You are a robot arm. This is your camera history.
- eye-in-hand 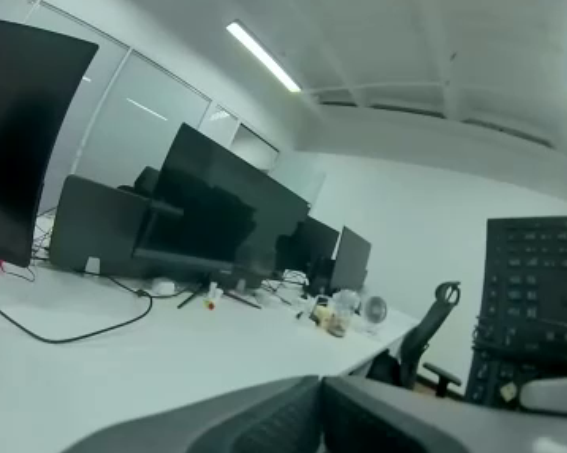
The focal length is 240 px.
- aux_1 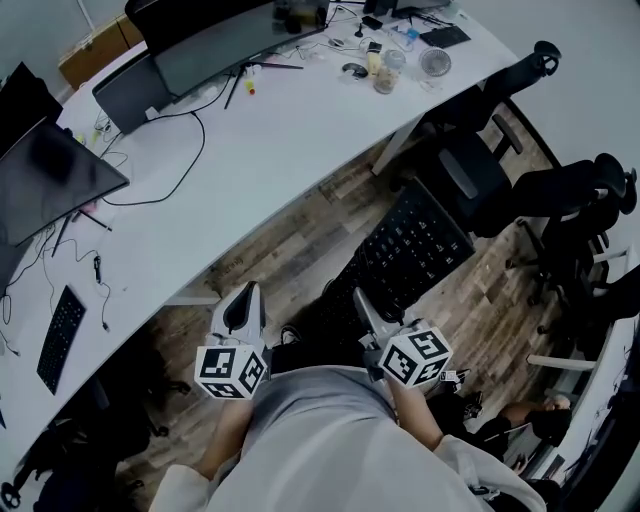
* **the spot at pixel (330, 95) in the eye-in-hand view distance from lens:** 409 cm
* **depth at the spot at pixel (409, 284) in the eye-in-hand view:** 253 cm
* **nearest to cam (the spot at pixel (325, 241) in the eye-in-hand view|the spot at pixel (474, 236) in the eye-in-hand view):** The spot at pixel (325, 241) in the eye-in-hand view
